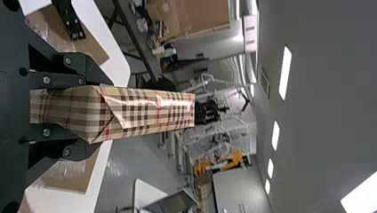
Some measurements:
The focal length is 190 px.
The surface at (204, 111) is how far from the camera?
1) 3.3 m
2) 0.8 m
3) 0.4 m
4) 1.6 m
1

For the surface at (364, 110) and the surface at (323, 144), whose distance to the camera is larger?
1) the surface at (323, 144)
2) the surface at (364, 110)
1

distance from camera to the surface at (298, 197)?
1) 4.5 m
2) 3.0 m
1

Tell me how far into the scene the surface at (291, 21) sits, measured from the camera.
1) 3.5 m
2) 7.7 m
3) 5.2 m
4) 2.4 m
1

